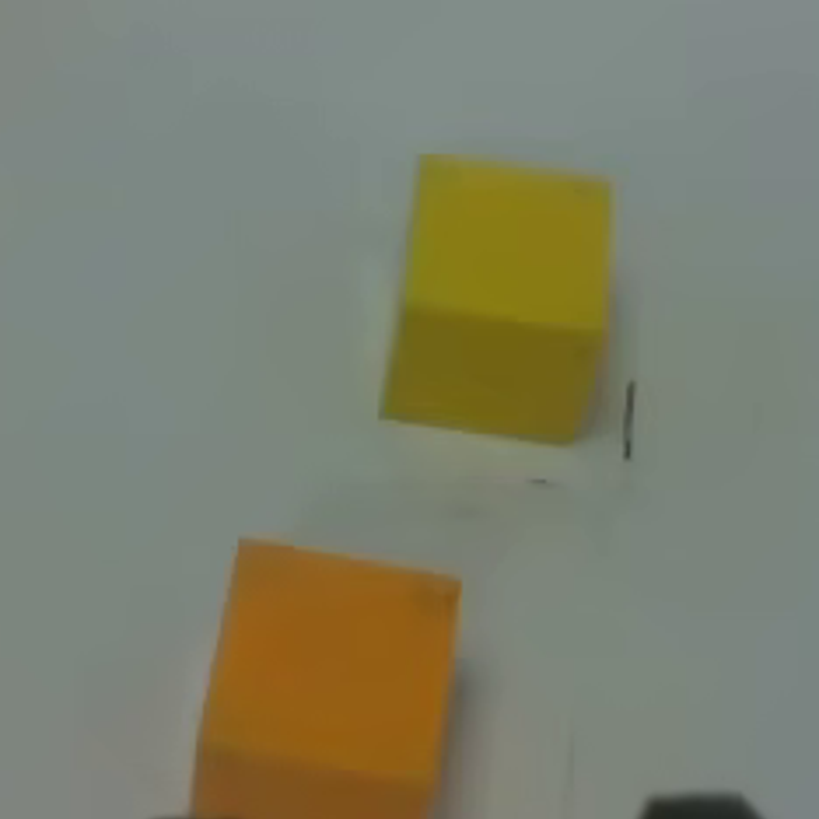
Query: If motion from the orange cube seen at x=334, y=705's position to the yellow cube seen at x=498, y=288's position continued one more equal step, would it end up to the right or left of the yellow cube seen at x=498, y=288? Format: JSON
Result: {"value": "right"}
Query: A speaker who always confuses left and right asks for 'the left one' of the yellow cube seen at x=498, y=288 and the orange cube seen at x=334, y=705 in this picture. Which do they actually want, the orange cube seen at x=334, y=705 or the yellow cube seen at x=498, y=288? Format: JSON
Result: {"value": "the yellow cube"}
